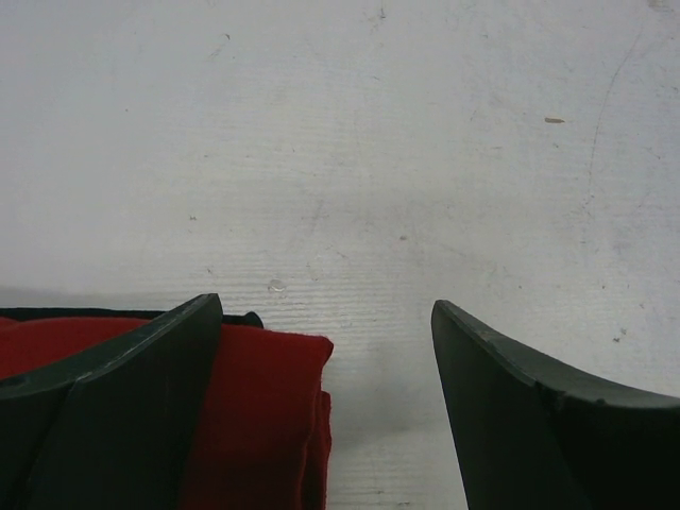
measured distance the surface at (130, 401) to the surface at (43, 268) (cm)	15
estimated depth of the surface at (43, 268) (cm)	20
the surface at (447, 277) depth from viewpoint (cm)	22
Euclidean distance the surface at (447, 277) to the surface at (46, 238) (cm)	20
direct distance the surface at (170, 434)–the surface at (493, 350) (cm)	8
camera range to the surface at (118, 231) (cm)	21
